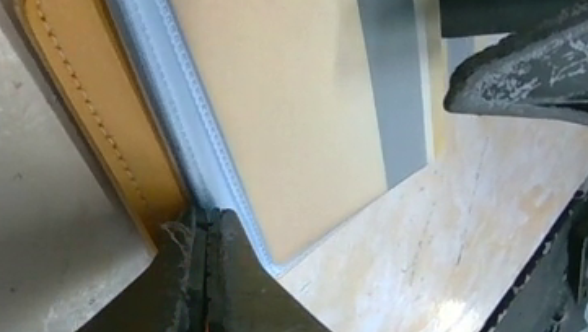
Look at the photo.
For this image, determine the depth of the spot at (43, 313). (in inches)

5.1 inches

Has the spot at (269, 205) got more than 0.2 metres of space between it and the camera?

No

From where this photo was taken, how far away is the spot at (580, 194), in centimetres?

41.6 centimetres

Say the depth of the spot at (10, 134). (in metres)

0.112 metres

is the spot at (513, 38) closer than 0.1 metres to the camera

No

